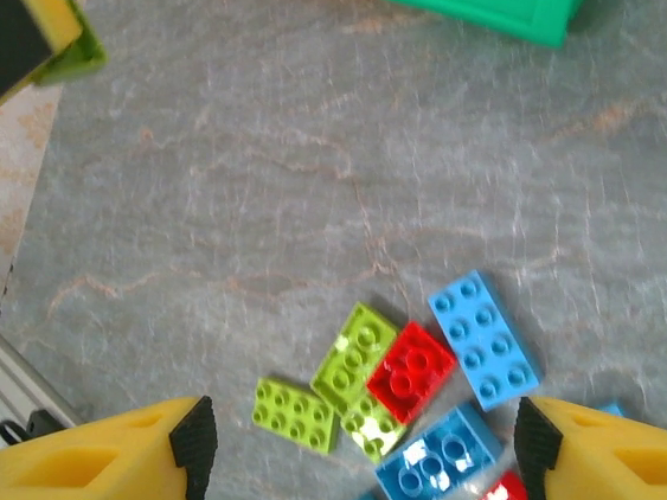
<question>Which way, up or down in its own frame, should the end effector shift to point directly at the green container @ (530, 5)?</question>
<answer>up</answer>
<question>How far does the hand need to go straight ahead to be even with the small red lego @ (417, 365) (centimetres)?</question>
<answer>12.9</answer>
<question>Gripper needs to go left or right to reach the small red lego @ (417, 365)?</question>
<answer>right</answer>
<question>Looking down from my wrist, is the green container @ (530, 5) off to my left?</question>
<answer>no</answer>
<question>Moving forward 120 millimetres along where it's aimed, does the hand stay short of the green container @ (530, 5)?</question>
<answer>yes</answer>
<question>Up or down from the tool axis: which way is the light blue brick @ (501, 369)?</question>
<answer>down</answer>
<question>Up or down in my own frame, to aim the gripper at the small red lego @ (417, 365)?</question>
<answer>down</answer>
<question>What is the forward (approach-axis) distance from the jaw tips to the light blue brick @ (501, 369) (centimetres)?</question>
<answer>11.1</answer>
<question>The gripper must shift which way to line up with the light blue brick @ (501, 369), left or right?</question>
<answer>right</answer>
